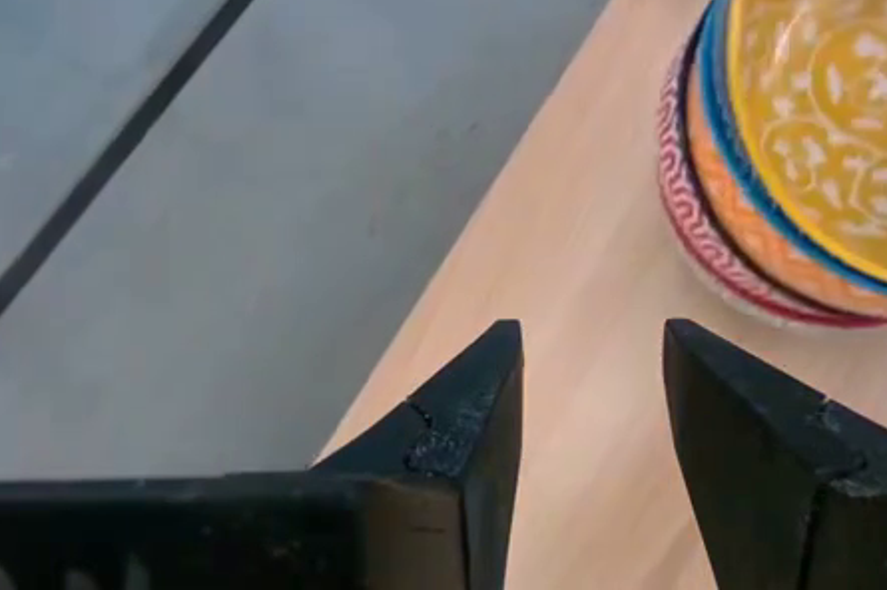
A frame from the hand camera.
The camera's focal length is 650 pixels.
left or right of the jaws: the red-patterned bowl located at (690, 200)
Answer:
The red-patterned bowl located at (690, 200)? right.
How far forward until the jaws are level with the red-patterned bowl located at (690, 200)?
Answer:
9.3 cm forward.
